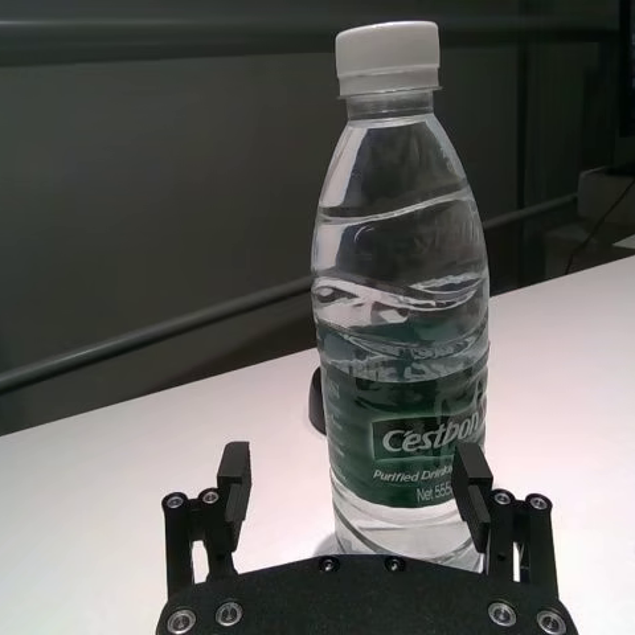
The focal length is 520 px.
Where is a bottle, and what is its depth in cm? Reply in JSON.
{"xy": [404, 306], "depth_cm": 16.5}
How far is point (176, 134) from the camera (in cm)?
82.5
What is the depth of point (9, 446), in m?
0.380
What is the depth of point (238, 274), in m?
0.951
